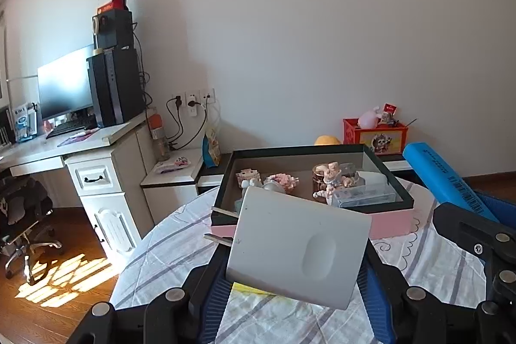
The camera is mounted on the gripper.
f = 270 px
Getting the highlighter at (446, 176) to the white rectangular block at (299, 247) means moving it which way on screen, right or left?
left

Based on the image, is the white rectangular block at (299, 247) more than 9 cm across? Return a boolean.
false

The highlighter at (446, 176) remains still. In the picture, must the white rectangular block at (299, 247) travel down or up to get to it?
up

